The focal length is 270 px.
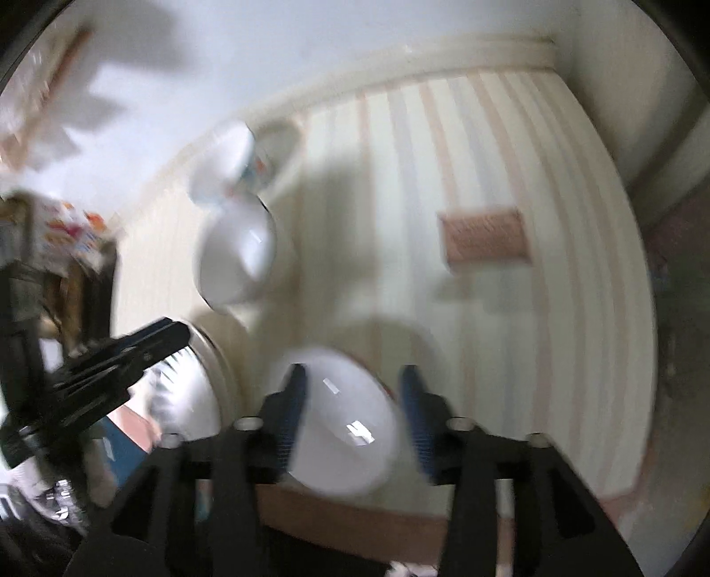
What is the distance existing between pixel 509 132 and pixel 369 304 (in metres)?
0.224

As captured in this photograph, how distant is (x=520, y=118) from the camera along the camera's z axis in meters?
0.194

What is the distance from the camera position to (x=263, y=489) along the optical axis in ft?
0.871

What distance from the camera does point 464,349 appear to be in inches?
8.05

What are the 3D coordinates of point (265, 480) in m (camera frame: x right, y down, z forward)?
(-0.026, 0.055, 0.066)

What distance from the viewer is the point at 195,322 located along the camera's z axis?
0.346 metres

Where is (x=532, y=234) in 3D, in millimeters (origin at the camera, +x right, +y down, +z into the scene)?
(153, -54, 188)

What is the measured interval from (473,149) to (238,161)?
25.5 centimetres

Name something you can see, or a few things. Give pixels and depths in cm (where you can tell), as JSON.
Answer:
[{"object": "brown label", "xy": [486, 237], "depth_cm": 20.6}, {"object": "flowered bowl", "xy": [341, 426]}]

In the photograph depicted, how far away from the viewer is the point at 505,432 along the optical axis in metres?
0.179

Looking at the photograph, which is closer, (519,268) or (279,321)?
(519,268)

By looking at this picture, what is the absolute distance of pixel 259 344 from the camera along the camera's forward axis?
290mm

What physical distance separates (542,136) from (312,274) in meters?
0.280

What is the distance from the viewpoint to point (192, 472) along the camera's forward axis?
0.199ft

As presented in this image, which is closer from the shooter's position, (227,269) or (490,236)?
(490,236)

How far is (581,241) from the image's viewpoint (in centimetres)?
16.7

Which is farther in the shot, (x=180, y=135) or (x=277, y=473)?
(x=180, y=135)

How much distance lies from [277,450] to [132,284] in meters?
0.638
